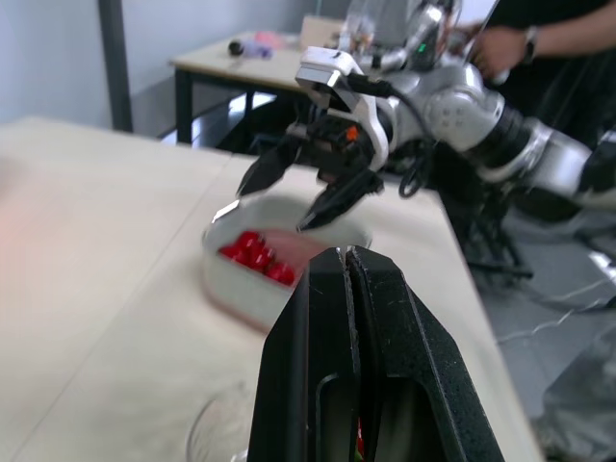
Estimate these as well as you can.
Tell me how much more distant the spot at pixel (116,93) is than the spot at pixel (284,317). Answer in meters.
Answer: 1.028
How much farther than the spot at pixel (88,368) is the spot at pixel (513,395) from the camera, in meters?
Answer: 0.057
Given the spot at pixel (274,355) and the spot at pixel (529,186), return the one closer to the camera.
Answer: spot at pixel (274,355)
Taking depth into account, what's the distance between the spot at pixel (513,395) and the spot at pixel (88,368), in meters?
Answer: 0.389
